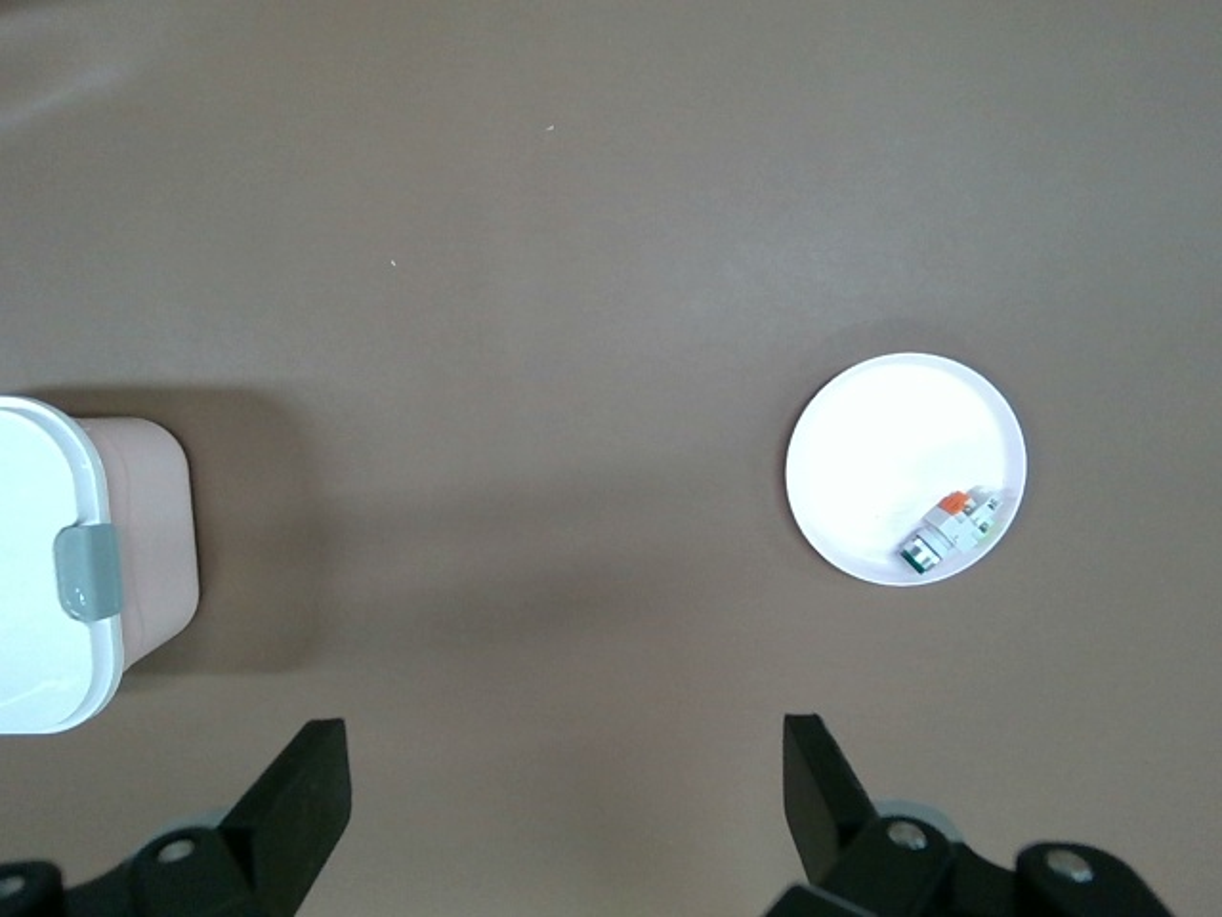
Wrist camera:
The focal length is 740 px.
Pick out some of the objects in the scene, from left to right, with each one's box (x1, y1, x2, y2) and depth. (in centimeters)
white plastic container: [0, 397, 199, 734], 49.6 cm
white plate: [785, 353, 1027, 586], 58.7 cm

